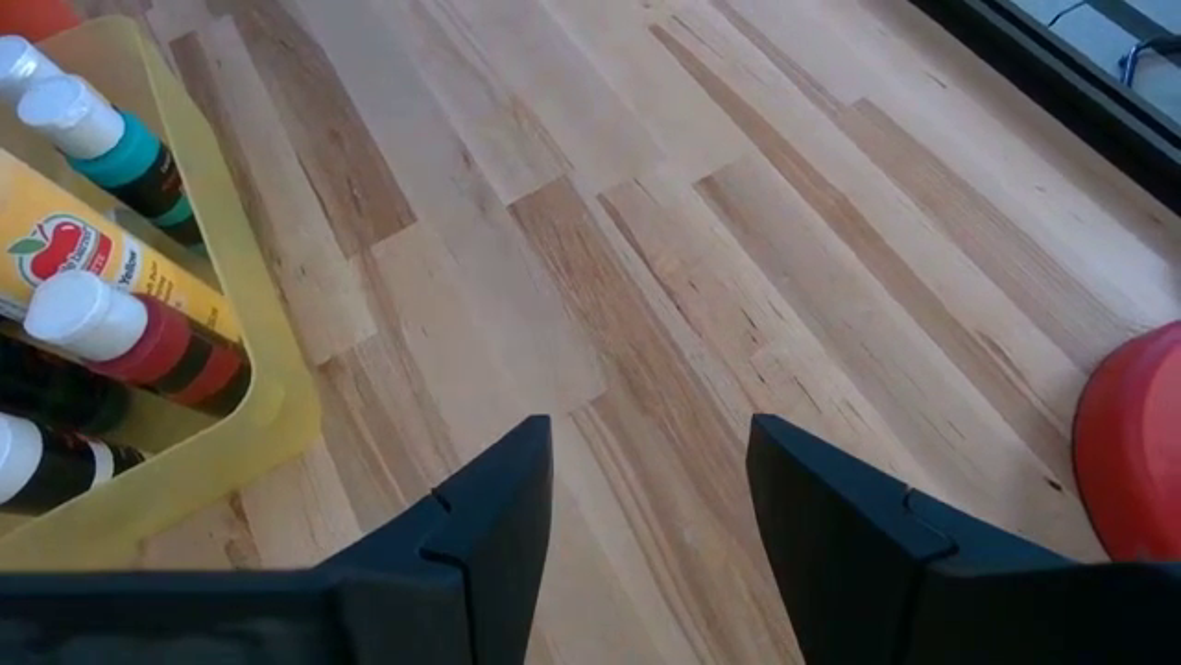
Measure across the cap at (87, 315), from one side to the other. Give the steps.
True span ≈ 2.6 cm
Opposite edges: (72, 352), (103, 281)
Apparent span = √((103 - 72)² + (352 - 281)²) = 77 px
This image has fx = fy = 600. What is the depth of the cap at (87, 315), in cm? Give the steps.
Depth = focal length · true span / apparent span = 600 · 2.6 / 77 = 20.3 cm
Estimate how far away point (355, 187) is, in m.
0.336
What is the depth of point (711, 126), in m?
0.332
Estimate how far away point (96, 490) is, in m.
0.210
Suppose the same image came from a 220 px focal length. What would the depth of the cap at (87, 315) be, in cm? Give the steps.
Depth = focal length · true span / apparent span = 220 · 2.6 / 77 = 7.4 cm
